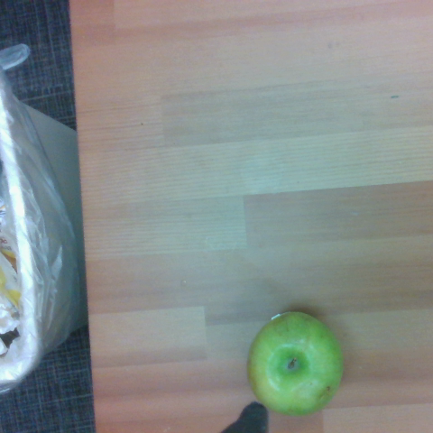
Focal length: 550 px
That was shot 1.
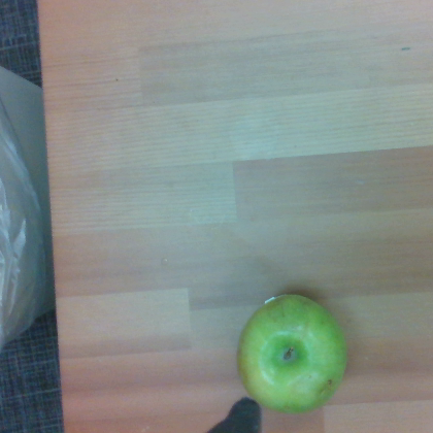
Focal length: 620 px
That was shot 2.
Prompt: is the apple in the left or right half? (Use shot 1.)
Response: Right.

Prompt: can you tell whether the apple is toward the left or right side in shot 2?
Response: Right.

